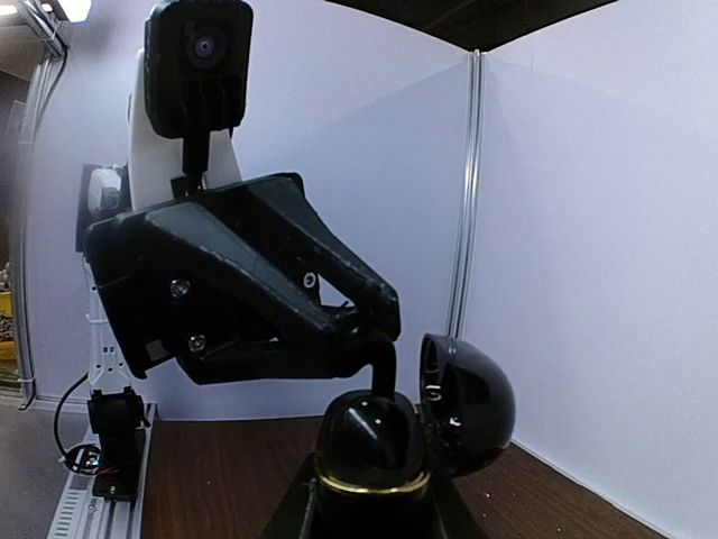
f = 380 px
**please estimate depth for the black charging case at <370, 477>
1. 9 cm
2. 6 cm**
2

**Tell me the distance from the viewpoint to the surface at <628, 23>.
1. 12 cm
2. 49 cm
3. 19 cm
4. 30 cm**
2

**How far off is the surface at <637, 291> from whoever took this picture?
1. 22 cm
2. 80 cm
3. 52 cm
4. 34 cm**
3

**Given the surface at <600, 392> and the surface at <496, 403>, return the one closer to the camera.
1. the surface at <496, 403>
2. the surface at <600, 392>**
1

